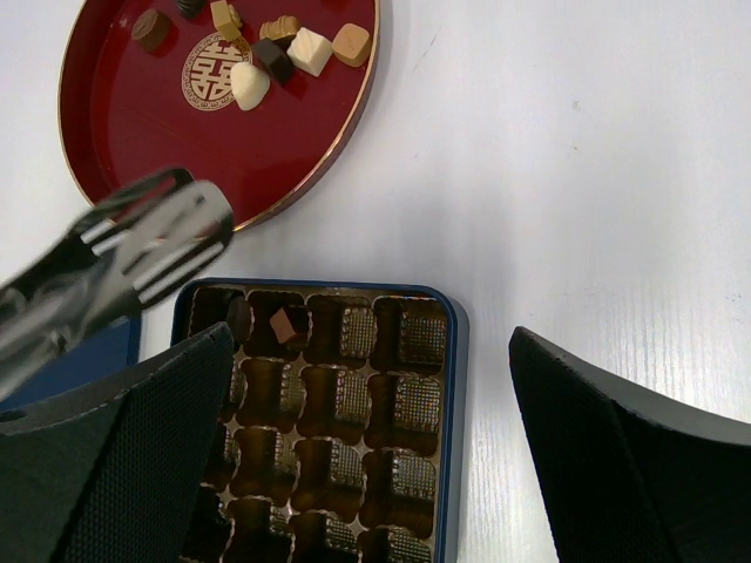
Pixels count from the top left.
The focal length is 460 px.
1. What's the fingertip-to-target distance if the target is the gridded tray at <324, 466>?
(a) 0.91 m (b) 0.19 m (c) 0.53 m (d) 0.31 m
b
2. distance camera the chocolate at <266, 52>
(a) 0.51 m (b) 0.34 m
b
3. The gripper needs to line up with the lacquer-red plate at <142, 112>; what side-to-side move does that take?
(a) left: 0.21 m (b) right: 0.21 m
a
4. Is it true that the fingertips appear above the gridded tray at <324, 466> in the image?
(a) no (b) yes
b
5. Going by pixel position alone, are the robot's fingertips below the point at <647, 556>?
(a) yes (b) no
b
